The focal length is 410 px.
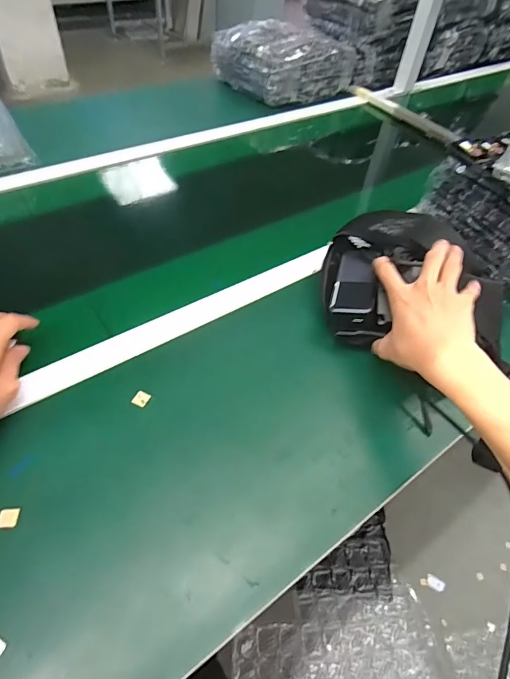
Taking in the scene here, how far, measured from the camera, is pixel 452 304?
43.0 cm

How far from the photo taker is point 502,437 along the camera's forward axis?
32.8 centimetres

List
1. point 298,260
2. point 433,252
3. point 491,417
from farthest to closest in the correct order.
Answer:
1. point 298,260
2. point 433,252
3. point 491,417

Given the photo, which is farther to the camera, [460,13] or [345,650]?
[460,13]

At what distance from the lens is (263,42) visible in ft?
3.265

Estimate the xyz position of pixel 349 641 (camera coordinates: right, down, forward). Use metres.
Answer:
(0.208, 0.664, 0.899)

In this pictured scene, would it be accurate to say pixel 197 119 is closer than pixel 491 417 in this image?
No

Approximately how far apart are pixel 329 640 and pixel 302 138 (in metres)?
1.244

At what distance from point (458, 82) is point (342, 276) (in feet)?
4.199

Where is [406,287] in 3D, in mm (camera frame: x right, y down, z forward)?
(171, -59, 463)

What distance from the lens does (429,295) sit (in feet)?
1.462

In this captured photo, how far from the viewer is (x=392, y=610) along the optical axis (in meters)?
0.949

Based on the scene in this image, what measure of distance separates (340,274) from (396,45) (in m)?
0.947

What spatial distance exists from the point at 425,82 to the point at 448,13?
16.8 cm

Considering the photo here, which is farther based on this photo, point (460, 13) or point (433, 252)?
point (460, 13)

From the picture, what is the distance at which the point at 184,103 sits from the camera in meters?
1.284

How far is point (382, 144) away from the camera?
128.2 centimetres

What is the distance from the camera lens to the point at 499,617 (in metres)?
0.969

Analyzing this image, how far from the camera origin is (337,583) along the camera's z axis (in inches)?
37.93

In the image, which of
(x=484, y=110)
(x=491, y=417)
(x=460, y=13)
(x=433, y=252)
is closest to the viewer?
(x=491, y=417)

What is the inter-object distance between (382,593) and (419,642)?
11.5cm

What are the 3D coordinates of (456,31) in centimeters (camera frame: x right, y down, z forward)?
(59.7, -91.5, 121.4)

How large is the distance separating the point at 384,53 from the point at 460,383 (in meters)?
1.151
